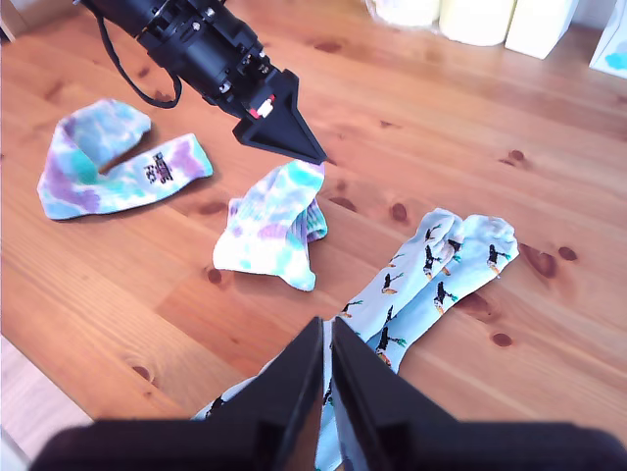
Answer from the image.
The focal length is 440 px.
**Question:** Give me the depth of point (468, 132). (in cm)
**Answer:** 49.7 cm

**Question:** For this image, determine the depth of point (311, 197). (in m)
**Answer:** 0.383 m

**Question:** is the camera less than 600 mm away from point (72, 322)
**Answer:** yes

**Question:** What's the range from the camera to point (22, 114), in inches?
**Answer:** 22.7 in

